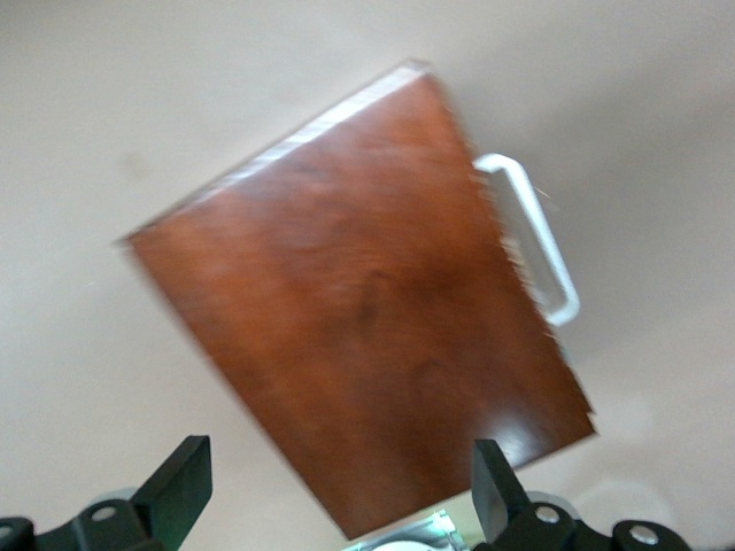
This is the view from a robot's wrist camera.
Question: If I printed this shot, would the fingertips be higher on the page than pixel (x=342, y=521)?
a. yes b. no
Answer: a.

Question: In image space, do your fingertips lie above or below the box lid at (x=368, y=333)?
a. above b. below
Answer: b.

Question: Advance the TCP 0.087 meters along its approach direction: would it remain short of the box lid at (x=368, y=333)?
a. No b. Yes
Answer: b.

